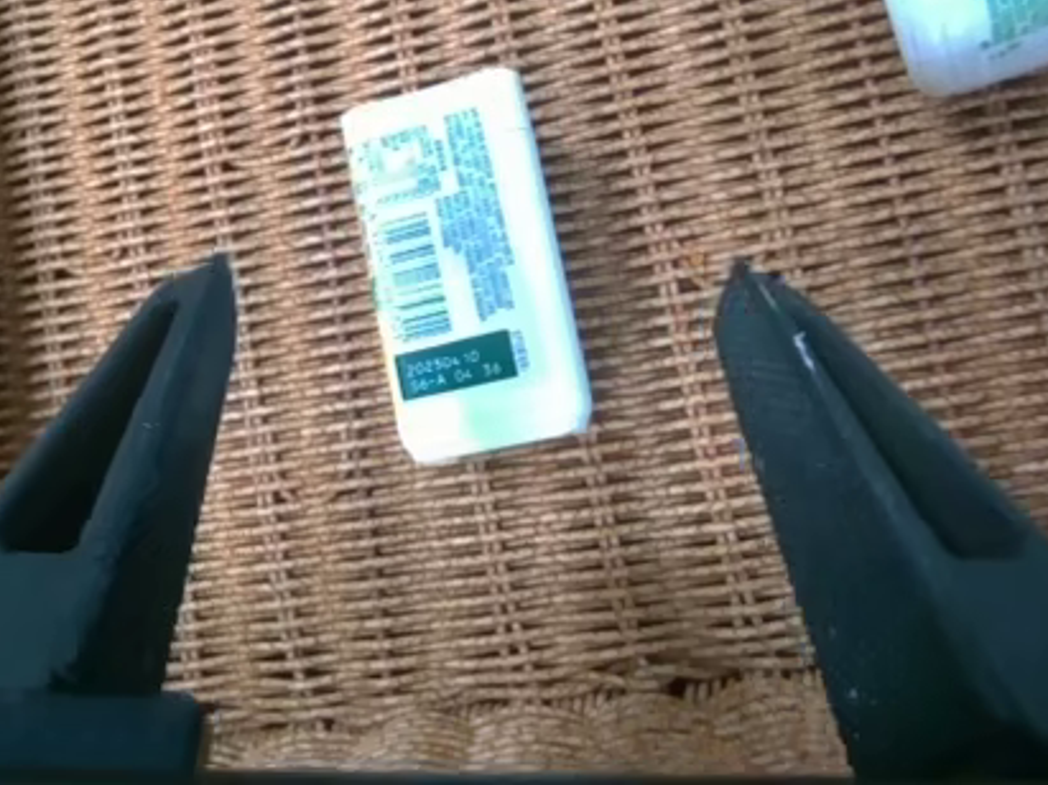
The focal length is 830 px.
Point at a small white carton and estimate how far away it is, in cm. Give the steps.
Position in the image: (467, 263)
Edge pixels: (426, 91), (502, 450)
Size in pixels = sqrt((502 - 426)**2 + (450 - 91)**2) = 367 px
Actual size ~ 7.9 cm
Distance = focal length * actual size / size in pixels = 830 * 7.9 / 367 = 17.9 cm
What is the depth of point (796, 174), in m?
0.210
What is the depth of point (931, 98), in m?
0.204
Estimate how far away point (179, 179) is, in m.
0.243
